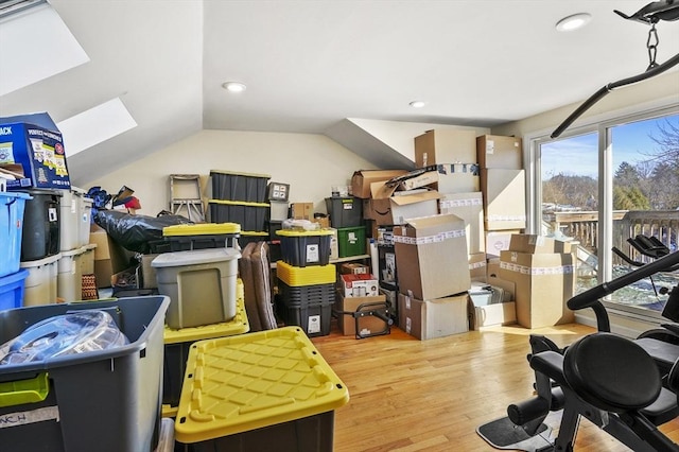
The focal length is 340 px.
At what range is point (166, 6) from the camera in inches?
58.2

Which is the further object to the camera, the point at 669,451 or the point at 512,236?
the point at 512,236

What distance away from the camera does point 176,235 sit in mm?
1855

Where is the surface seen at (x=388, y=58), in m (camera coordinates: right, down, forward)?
(0.33, -1.11, 2.25)

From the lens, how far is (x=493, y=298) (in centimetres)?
343

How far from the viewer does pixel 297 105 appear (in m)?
3.20

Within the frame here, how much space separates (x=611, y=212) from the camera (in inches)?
127

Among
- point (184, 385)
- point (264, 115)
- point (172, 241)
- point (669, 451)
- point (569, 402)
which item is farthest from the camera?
point (264, 115)

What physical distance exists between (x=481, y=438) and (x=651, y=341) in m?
0.99

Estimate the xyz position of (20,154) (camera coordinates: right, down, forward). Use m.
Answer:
(-1.32, -0.30, 1.40)

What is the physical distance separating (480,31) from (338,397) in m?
2.08

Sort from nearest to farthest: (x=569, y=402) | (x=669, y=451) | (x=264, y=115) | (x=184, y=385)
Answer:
(x=184, y=385), (x=669, y=451), (x=569, y=402), (x=264, y=115)

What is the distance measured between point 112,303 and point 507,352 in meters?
2.85

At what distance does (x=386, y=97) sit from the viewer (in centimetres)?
302

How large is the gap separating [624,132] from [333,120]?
277cm

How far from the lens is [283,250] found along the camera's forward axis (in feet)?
11.4

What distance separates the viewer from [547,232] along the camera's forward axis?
3.95 metres

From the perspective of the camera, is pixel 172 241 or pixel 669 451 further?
pixel 172 241

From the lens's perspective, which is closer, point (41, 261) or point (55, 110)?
point (41, 261)

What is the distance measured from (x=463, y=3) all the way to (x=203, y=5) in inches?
49.6

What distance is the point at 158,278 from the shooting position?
1434 millimetres

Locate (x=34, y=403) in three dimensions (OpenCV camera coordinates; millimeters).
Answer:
(-518, 302, 576)

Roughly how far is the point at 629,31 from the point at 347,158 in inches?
118
